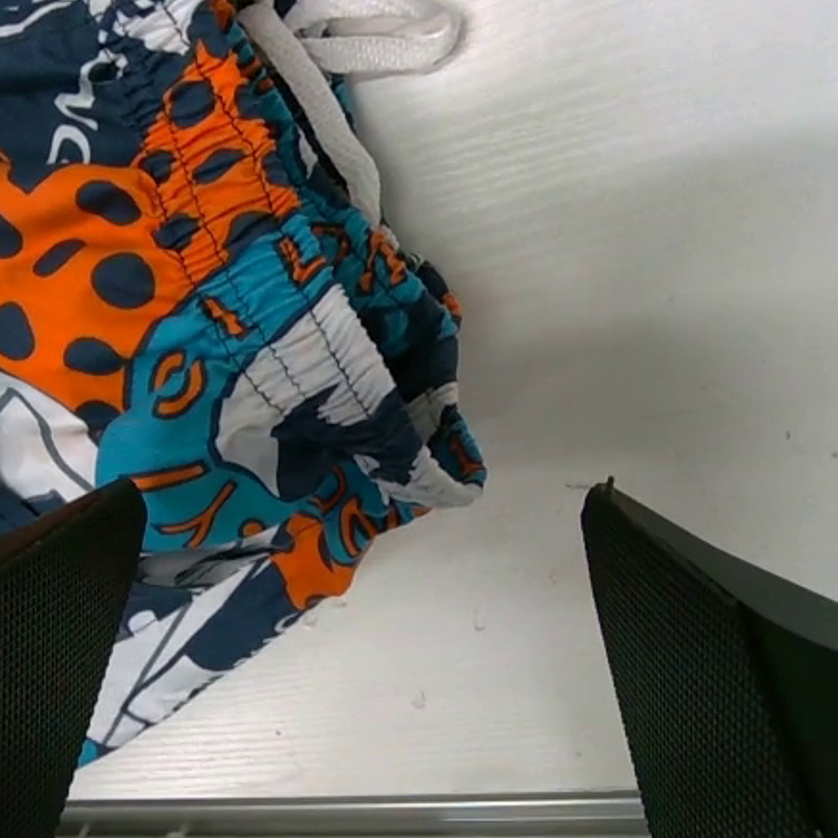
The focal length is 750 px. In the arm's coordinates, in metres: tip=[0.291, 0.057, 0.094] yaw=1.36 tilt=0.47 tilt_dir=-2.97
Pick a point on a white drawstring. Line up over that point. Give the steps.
White drawstring: at (353, 39)
Going straight down, the gripper lands at: (376, 464)
Error right in the image ≈ -0.019 m
Error up in the image ≈ 0.084 m
Image right, in the arm's axes = (cos(yaw), sin(yaw)) = (cos(1.36), sin(1.36)) = (0.209, 0.978)
Image up, in the arm's axes = (-sin(yaw), cos(yaw)) = (-0.978, 0.209)
Move = error right * image right + error up * image up = -0.019 * (0.209, 0.978) + 0.084 * (-0.978, 0.209) = (-0.086, -0.001) m
Target = tip + move = (0.291, 0.057) + (-0.086, -0.001) = (0.205, 0.056) m
Length of the move = sqrt((-0.086)^2 + (-0.001)^2) = 0.086 m
Lined up before moving (within 0.02 m)? 0.086 >= 0.02, so no
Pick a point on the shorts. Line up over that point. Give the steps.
Shorts: at (123, 269)
Going straight down, the gripper lands at: (376, 464)
Error right in the image ≈ -0.059 m
Error up in the image ≈ 0.037 m
Image right, in the arm's axes = (cos(yaw), sin(yaw)) = (cos(1.36), sin(1.36)) = (0.209, 0.978)
Image up, in the arm's axes = (-sin(yaw), cos(yaw)) = (-0.978, 0.209)
Move = error right * image right + error up * image up = -0.059 * (0.209, 0.978) + 0.037 * (-0.978, 0.209) = (-0.049, -0.050) m
Target = tip + move = (0.291, 0.057) + (-0.049, -0.050) = (0.242, 0.007) m
Length of the move = sqrt((-0.049)^2 + (-0.050)^2) = 0.070 m
Lined up before moving (within 0.02 m)? 0.070 >= 0.02, so no
